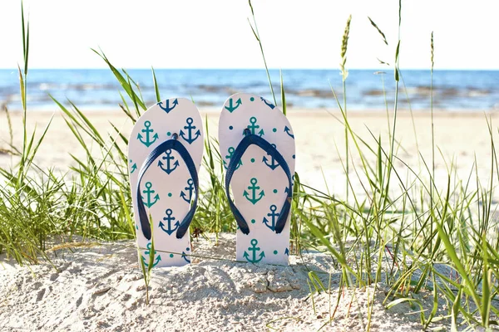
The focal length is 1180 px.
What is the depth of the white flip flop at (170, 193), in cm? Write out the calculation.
Edges: (165, 99), (165, 267)
Physical size ≈ 21.3 cm
Size in pixels = 267 - 99 = 168 px
Depth = focal length * physical size / size in pixels = 1180 * 21.3 / 168 = 149.6 cm
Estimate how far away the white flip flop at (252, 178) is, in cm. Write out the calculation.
Edges: (256, 95), (256, 262)
Physical size ≈ 21.2 cm
Size in pixels = 262 - 95 = 167 px
Depth = focal length * physical size / size in pixels = 1180 * 21.2 / 167 = 149.8 cm
